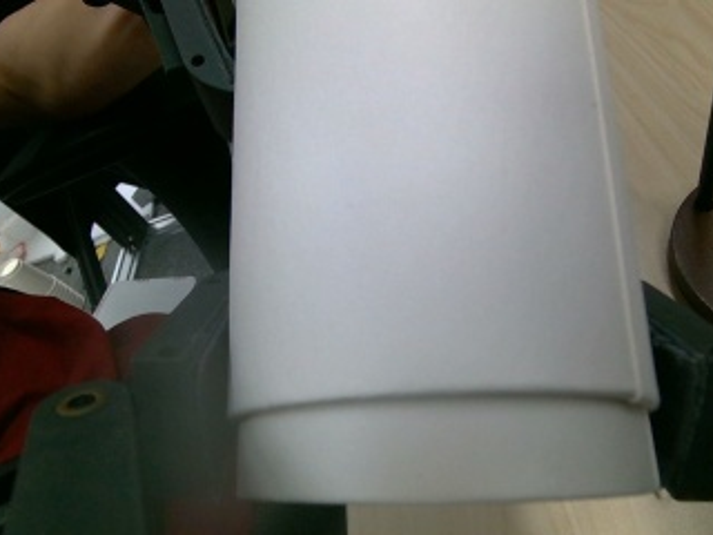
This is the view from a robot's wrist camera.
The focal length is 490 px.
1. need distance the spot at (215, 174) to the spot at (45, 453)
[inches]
My estimate is 16 in.
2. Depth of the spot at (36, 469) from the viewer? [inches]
Around 2 in.
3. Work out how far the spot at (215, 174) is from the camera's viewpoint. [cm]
Roughly 44 cm from the viewpoint.
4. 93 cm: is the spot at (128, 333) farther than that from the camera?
no
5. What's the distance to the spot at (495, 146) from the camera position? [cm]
It's 6 cm away.
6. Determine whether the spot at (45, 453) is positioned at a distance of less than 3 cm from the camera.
no
